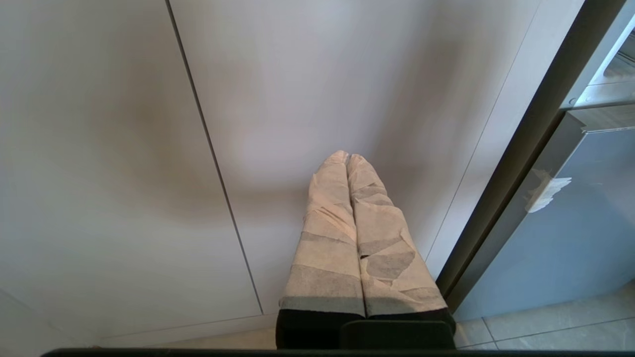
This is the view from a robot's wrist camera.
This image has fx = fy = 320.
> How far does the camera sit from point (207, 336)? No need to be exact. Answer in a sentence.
The camera is 98 centimetres from point (207, 336).
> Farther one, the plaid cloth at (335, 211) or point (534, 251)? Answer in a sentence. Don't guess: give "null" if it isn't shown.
null
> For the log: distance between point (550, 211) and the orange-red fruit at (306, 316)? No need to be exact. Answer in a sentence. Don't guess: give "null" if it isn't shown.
null
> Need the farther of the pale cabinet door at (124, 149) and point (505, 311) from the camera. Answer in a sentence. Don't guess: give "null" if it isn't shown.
The farther one is point (505, 311).
